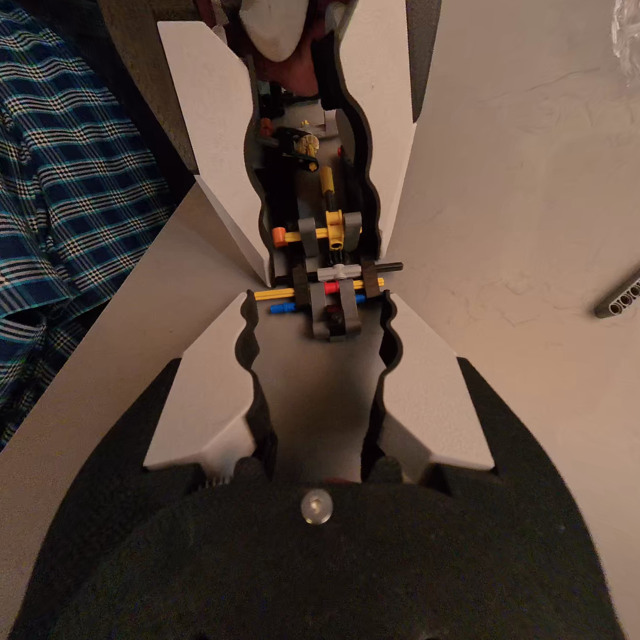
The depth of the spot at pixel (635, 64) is 187 millimetres.
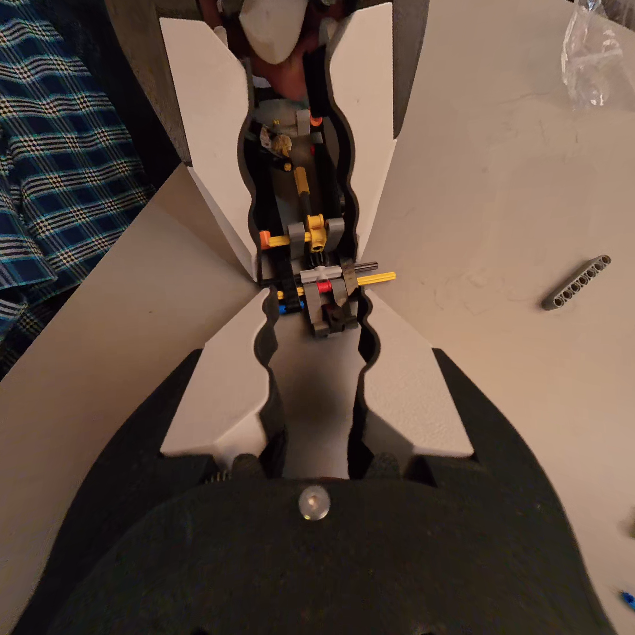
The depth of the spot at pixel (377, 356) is 89 millimetres.
